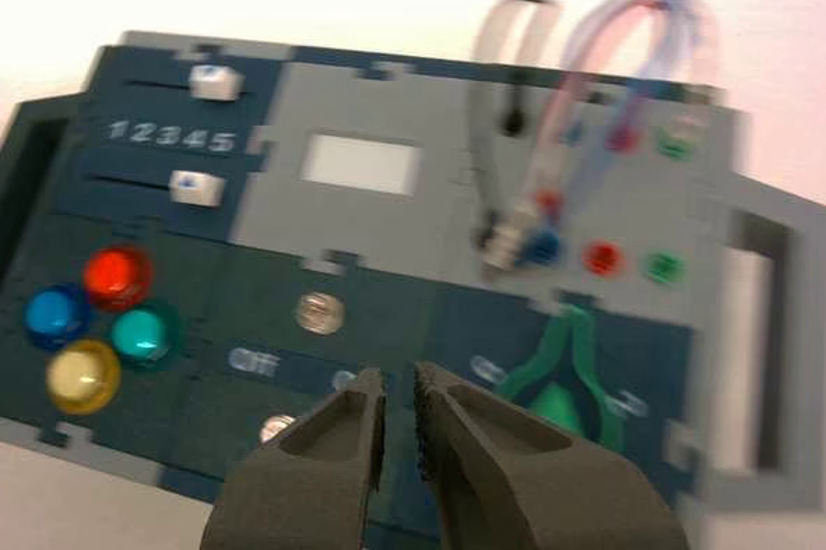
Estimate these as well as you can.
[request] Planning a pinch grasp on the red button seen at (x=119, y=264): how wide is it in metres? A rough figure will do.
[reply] About 0.03 meters.
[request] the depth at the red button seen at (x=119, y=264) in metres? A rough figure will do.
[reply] About 0.27 meters.
